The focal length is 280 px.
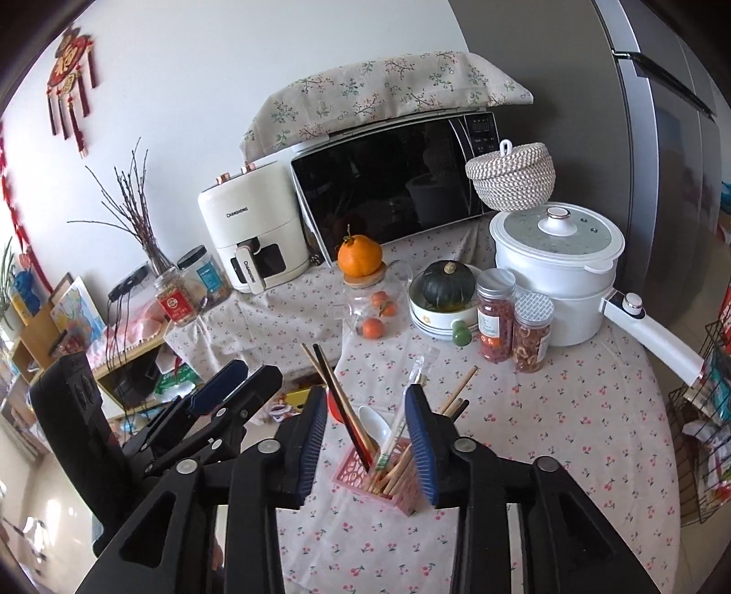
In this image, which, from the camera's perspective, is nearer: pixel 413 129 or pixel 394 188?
pixel 413 129

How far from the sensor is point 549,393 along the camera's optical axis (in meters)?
0.352

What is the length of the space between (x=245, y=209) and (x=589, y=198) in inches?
31.17

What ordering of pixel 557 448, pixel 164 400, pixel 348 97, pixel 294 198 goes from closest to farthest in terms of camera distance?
pixel 557 448, pixel 348 97, pixel 294 198, pixel 164 400

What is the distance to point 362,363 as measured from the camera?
516 mm

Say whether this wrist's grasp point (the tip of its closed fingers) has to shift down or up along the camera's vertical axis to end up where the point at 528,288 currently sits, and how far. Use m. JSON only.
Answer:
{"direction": "up", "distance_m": 0.085}

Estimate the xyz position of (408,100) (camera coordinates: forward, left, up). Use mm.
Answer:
(406, -77, 418)

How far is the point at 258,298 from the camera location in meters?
0.670

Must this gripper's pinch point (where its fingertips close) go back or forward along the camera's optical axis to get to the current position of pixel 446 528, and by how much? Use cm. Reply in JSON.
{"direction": "forward", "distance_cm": 13.5}

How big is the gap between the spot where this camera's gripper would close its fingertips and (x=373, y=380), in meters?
0.356

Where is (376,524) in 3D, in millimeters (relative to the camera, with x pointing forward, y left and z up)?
(294, -11, -259)

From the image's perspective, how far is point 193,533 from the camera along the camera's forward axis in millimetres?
43

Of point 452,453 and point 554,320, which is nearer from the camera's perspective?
point 452,453

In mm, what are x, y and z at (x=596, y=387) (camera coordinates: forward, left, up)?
(320, -354, -102)

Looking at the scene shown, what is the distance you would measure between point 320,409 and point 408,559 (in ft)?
0.959

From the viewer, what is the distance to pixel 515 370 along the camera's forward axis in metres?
0.405

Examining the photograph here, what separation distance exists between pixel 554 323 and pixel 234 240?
2.155 ft

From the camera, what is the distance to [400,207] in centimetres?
56.1

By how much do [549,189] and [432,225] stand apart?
0.280m

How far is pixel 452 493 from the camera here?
0.065 m

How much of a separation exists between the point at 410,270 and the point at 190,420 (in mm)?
501

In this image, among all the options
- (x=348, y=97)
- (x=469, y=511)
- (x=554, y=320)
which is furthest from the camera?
(x=348, y=97)

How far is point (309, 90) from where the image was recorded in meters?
0.368

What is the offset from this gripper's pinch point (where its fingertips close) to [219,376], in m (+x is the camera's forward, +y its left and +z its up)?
(0.062, 0.114, -0.005)

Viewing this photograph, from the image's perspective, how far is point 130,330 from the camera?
2.322 ft

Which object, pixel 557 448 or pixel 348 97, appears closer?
pixel 557 448

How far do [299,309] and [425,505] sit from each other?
53.6 cm
